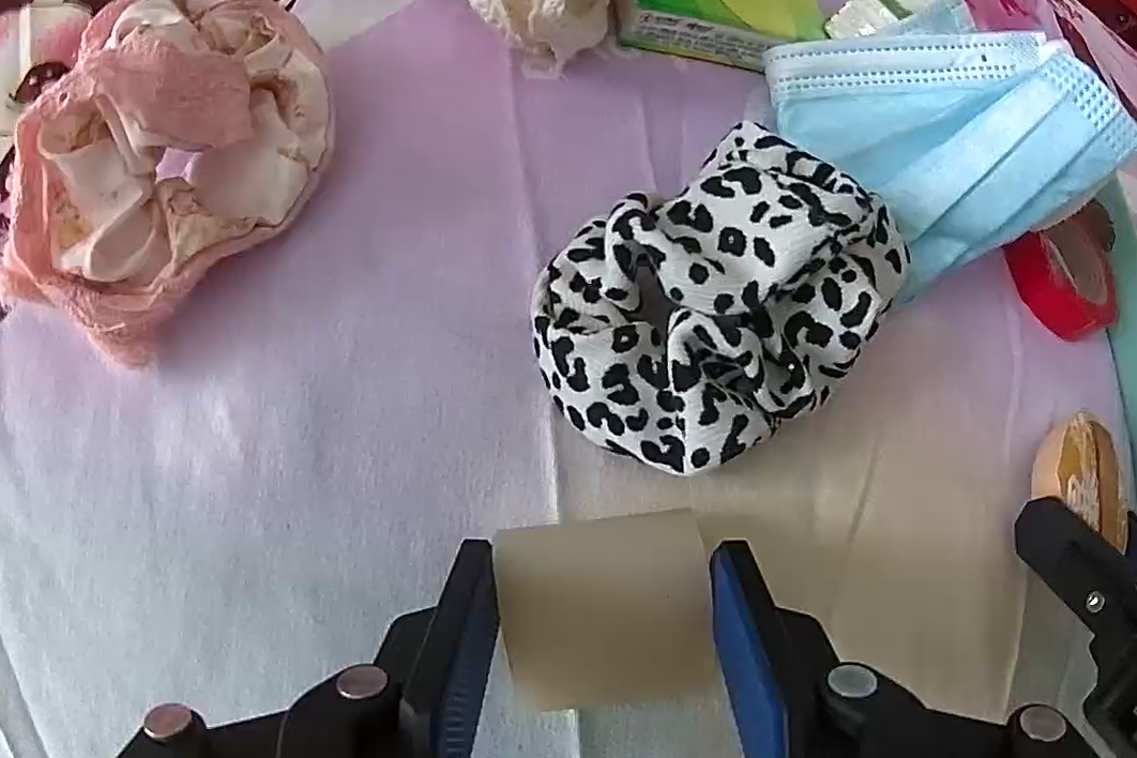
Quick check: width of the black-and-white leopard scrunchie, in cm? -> About 5.1 centimeters
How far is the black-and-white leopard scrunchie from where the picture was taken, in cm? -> About 11.6 centimeters
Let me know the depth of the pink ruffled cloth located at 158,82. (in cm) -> About 8.8 centimeters
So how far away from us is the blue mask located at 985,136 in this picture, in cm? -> About 13.1 centimeters
